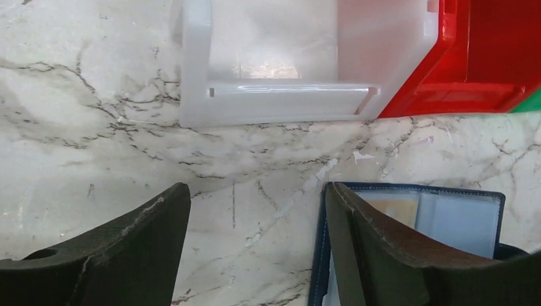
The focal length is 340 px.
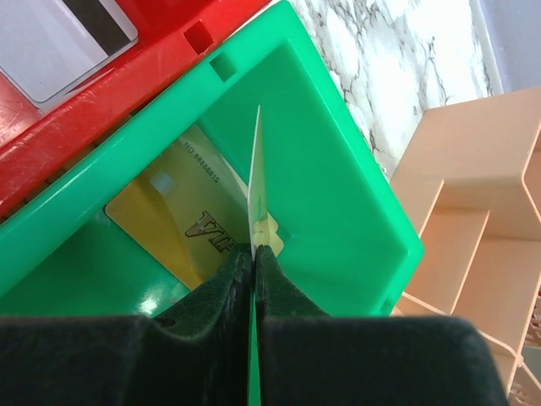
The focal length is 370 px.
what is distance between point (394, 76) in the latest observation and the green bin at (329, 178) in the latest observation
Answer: 168 millimeters
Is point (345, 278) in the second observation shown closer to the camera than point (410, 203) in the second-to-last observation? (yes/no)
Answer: yes
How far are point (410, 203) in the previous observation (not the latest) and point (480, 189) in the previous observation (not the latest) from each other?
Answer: 91 millimeters
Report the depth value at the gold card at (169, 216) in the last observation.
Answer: 169 millimeters
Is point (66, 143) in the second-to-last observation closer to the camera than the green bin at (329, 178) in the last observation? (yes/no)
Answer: no
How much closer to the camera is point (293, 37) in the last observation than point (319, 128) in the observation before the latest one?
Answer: 120 millimeters
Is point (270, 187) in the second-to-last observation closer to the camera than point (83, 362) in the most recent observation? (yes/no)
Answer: no
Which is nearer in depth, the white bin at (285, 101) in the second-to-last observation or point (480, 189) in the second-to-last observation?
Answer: the white bin at (285, 101) in the second-to-last observation
